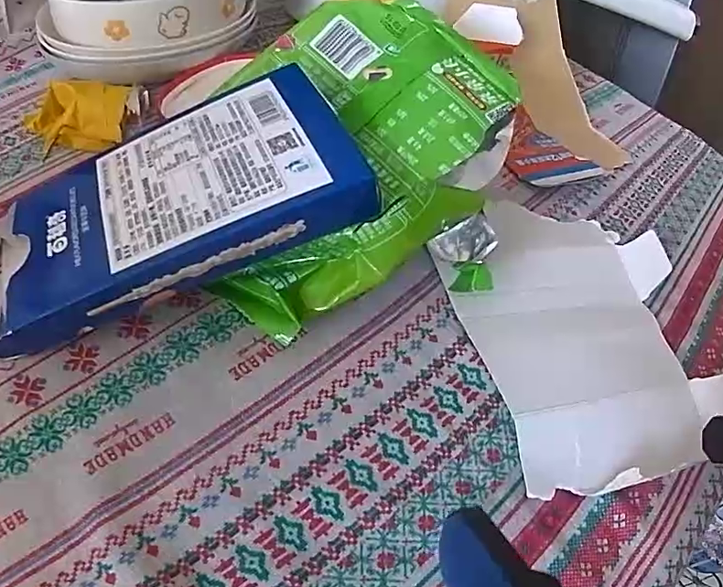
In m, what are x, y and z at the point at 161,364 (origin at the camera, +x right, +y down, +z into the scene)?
(-0.084, 0.030, 0.226)

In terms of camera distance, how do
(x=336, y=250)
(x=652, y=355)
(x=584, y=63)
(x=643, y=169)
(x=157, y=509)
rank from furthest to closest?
(x=584, y=63), (x=643, y=169), (x=652, y=355), (x=336, y=250), (x=157, y=509)

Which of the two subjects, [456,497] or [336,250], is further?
[336,250]

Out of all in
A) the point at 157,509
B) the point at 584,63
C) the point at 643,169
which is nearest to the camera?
the point at 157,509

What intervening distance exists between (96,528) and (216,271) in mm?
110

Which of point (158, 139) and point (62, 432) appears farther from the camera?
point (158, 139)

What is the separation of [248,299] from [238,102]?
91mm

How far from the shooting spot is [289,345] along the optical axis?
0.244 m

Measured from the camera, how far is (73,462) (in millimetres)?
188

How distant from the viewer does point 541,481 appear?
0.720 feet

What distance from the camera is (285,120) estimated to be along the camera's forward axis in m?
0.232

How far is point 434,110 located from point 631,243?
0.153m

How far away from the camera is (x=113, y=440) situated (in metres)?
0.198

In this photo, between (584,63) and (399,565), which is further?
(584,63)

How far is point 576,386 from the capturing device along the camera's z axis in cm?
25.3

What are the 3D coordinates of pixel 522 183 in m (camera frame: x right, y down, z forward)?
(0.108, -0.072, 0.356)

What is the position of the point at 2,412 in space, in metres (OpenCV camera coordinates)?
(-0.147, 0.048, 0.194)

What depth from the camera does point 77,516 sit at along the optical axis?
0.574 feet

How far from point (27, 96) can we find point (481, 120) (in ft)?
1.076

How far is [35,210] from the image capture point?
0.231 metres

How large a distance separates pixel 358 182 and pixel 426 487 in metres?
0.119

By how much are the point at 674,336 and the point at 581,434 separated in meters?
0.107

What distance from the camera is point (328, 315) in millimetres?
259
